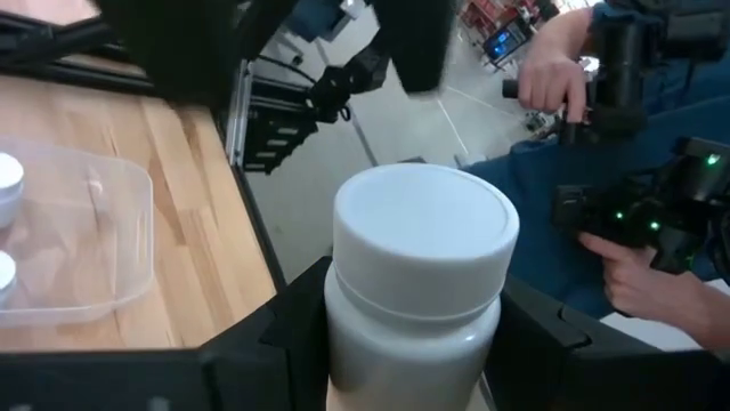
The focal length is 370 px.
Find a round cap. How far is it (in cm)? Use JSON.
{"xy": [427, 222], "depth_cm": 7.0}
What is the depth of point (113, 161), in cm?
45.9
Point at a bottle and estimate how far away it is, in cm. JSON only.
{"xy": [11, 169], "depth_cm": 31.7}
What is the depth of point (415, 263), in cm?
6.4
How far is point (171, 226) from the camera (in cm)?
47.0
